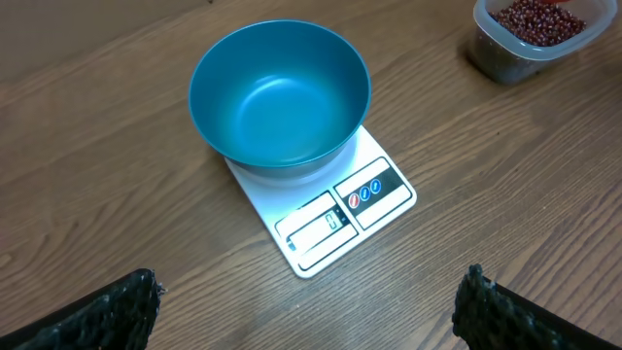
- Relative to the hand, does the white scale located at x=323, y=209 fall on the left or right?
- right
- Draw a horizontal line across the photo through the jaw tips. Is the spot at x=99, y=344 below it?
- yes
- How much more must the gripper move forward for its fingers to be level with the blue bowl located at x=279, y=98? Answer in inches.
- 11.4 inches
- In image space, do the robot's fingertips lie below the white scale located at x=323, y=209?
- yes
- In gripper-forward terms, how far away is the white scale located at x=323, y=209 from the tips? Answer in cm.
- 20.7 centimeters
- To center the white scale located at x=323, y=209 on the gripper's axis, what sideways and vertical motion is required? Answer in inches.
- right: 0.5 inches, then down: 4.1 inches
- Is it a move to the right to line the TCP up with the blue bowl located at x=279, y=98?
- no
